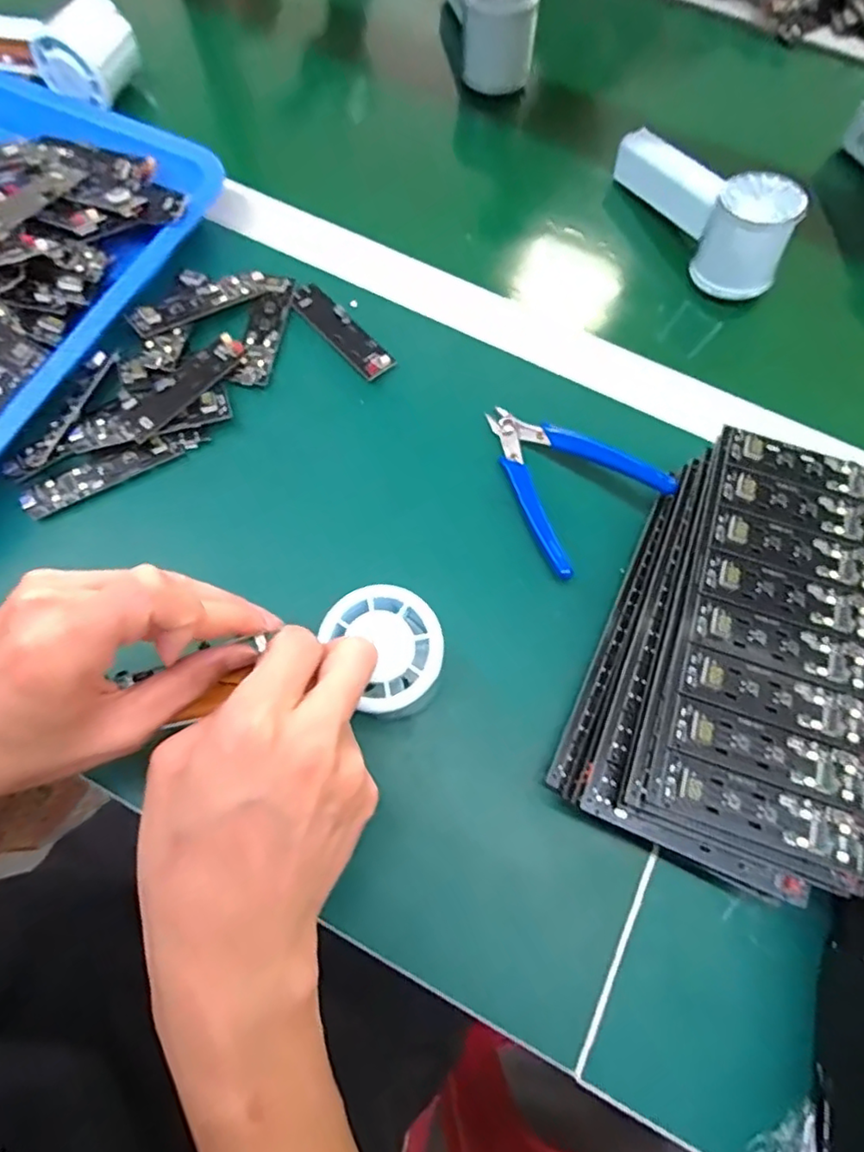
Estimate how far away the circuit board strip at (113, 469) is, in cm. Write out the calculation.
Edge pixels: (21, 511), (201, 430)
Actual span ~ 11.8 cm
Apparent span = sqrt((201 - 21)**2 + (511 - 430)**2) = 197 px
Focal length ~ 620 px
Depth = focal length * actual span / apparent span = 620 * 11.8 / 197 = 37.1 cm
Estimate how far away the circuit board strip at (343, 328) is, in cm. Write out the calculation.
Edge pixels: (295, 285), (384, 374)
Actual span ~ 8.4 cm
Apparent span = sqrt((384 - 295)**2 + (374 - 285)**2) = 126 px
Depth = focal length * actual span / apparent span = 620 * 8.4 / 126 = 41.3 cm
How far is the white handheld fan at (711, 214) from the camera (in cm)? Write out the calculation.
Edge pixels: (616, 155), (803, 220)
Actual span ~ 14.1 cm
Apparent span = sqrt((803 - 616)**2 + (220 - 155)**2) = 198 px
Depth = focal length * actual span / apparent span = 620 * 14.1 / 198 = 44.2 cm
